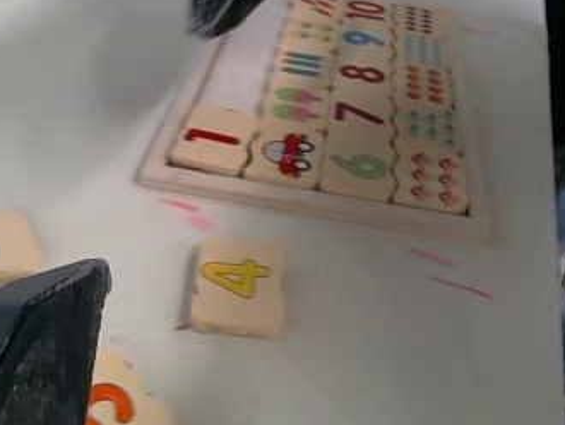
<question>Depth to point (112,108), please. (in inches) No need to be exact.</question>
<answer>11 inches</answer>
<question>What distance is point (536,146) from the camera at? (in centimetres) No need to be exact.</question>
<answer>30 centimetres</answer>
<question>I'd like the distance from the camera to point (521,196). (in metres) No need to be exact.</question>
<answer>0.27 metres</answer>
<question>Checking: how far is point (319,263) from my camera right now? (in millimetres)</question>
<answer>227 millimetres</answer>
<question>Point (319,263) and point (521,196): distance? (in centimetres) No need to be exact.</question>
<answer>10 centimetres</answer>
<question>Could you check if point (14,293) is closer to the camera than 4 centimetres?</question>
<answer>Nope</answer>
